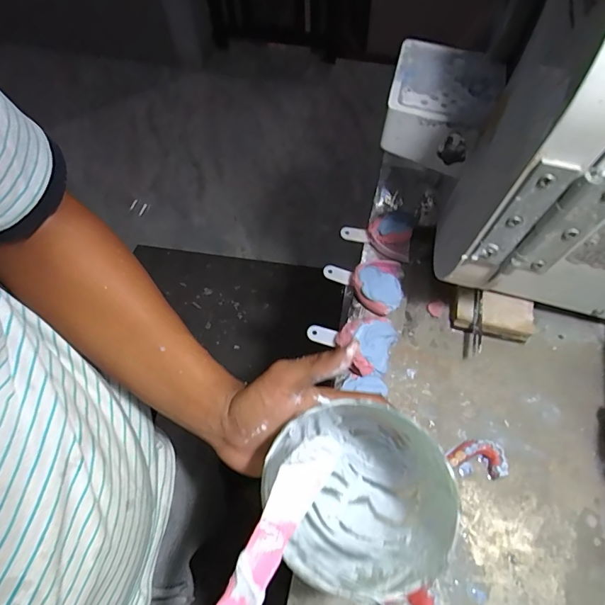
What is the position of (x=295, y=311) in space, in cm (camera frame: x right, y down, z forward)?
(-2.4, 3.1, 141.8)

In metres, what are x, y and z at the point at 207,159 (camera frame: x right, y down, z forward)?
(-0.422, -0.640, 1.807)

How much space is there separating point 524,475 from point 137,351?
392mm

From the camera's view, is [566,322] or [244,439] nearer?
[244,439]

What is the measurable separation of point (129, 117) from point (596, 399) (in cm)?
212.5

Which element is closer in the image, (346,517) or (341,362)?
(341,362)

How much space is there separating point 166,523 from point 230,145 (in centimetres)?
187.4

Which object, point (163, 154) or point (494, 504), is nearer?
point (494, 504)

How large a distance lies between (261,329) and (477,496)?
3.631 feet

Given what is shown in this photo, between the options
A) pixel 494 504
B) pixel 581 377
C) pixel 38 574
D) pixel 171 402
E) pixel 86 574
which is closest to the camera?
pixel 38 574

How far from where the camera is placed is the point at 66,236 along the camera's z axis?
13.11 inches

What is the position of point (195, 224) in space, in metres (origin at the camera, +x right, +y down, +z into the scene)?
(-0.439, -0.317, 1.656)

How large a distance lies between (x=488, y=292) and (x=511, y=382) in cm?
10.7

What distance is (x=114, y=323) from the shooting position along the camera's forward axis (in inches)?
13.02

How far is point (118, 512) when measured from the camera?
277 millimetres

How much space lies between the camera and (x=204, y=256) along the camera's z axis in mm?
1577

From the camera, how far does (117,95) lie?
1981 millimetres

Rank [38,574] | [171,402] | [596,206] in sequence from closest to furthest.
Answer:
[38,574]
[596,206]
[171,402]

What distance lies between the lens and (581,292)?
1.405 feet

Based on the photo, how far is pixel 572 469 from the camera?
0.41 metres

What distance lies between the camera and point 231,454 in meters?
0.33

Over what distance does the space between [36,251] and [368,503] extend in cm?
34.3

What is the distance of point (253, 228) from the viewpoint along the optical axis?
1653 millimetres
